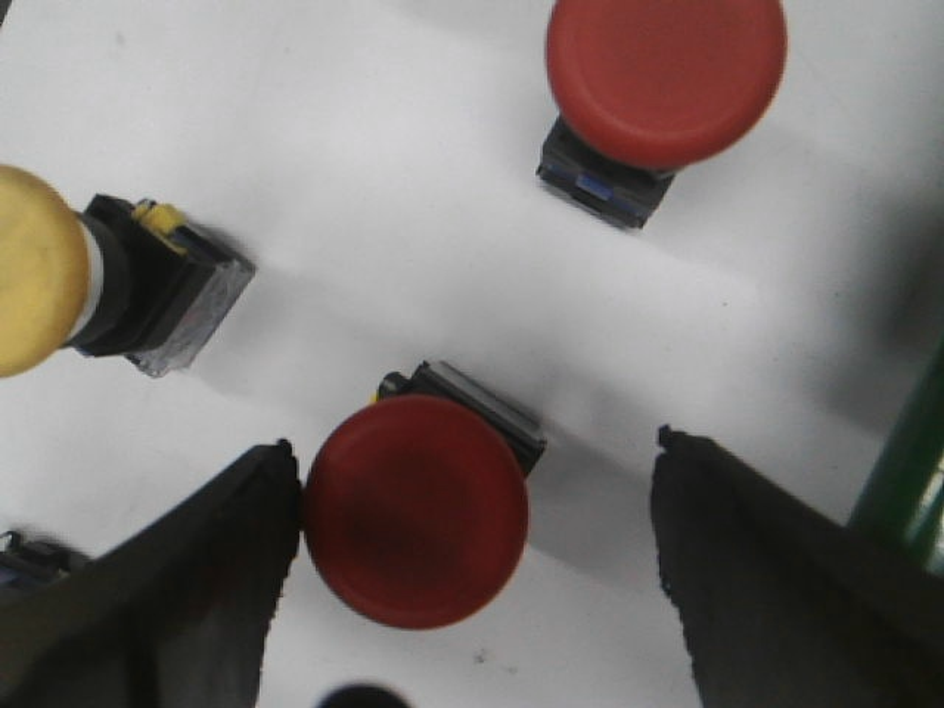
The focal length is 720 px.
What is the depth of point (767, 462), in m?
0.19
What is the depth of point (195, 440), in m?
0.20
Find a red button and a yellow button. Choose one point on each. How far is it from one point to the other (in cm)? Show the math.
Red button: at (415, 490), depth: about 12.1 cm
Yellow button: at (44, 257), depth: about 12.7 cm
Gap across the image: about 7.6 cm
Depth gap = 12.7 - 12.1 = 0.6 cm
Distance = sqrt(gap across the image^2 + depth gap^2) = sqrt(7.6^2 + 0.6^2) = 7.6 cm
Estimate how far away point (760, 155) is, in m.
0.19
